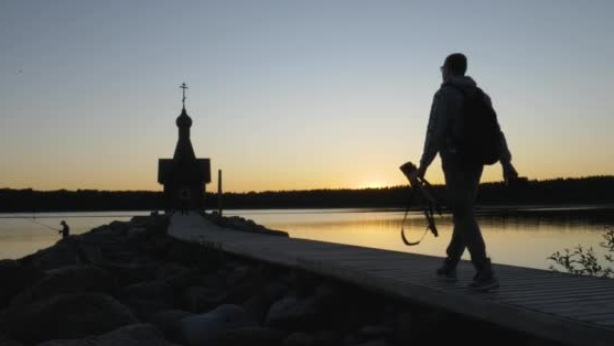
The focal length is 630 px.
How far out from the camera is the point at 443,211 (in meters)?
6.05

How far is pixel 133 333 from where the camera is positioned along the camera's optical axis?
20.8ft

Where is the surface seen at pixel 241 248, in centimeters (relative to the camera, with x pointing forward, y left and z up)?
(1172, 120, -140)

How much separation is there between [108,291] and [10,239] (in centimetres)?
4441

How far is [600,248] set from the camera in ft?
96.9

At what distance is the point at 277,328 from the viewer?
812 centimetres

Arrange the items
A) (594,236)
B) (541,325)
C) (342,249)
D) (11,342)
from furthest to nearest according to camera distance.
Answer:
1. (594,236)
2. (342,249)
3. (11,342)
4. (541,325)

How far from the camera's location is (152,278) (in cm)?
1286

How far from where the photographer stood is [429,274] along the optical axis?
23.3 feet

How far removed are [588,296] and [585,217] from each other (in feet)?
219

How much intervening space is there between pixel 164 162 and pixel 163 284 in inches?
1552

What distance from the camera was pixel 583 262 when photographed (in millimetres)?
10810

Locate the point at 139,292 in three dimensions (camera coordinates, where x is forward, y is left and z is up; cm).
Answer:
(1044, 276, -197)

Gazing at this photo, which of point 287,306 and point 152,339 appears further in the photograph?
point 287,306

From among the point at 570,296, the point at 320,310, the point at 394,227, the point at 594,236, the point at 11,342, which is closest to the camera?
the point at 570,296

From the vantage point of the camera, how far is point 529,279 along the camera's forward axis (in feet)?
22.5

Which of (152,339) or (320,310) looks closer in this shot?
(152,339)

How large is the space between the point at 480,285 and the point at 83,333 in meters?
4.35

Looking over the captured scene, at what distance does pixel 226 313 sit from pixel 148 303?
199 centimetres

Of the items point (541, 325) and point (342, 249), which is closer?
point (541, 325)

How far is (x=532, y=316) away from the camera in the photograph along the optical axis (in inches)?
192

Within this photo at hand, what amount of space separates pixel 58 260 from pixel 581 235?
113 feet

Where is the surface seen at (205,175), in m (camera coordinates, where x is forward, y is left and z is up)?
(49.08, 7.87, -0.21)
